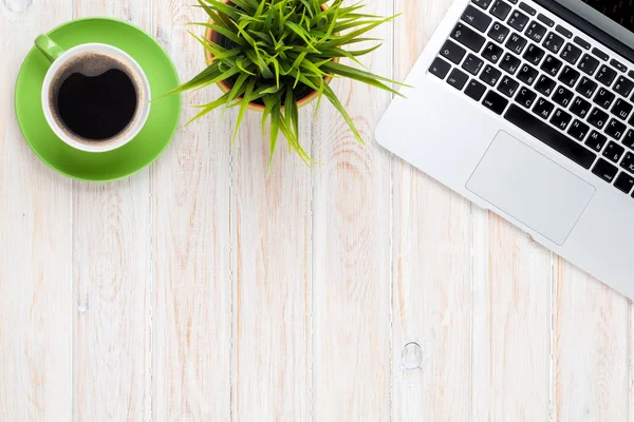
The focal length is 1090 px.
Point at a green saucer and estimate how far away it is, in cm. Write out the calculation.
Position in the image: (132, 149)
Opposite edges: (41, 159), (160, 45)
Apparent size = sqrt((160 - 41)^2 + (159 - 45)^2) = 165 px
Real size: about 15.1 cm
Distance = focal length * real size / apparent size = 1090 * 15.1 / 165 = 99.8 cm
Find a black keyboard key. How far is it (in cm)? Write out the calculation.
Position in the image: (549, 136)
Opposite edges: (507, 111), (592, 162)
Apparent size = sqrt((592 - 507)^2 + (162 - 111)^2) = 99 px
Real size: about 9.3 cm
Distance = focal length * real size / apparent size = 1090 * 9.3 / 99 = 102.4 cm
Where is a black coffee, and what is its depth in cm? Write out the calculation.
Position in the image: (97, 103)
Opposite edges: (57, 110), (136, 98)
Apparent size = sqrt((136 - 57)^2 + (110 - 98)^2) = 80 px
Real size: about 7.1 cm
Distance = focal length * real size / apparent size = 1090 * 7.1 / 80 = 96.7 cm
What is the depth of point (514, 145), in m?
1.024
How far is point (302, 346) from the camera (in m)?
1.042
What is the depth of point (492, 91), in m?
1.016
